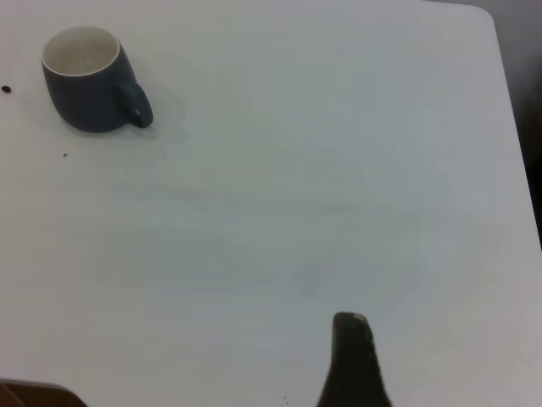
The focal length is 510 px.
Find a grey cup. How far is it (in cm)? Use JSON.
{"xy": [85, 89], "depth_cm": 53.3}
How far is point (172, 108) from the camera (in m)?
0.624
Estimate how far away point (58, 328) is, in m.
0.480
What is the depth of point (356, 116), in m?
0.624
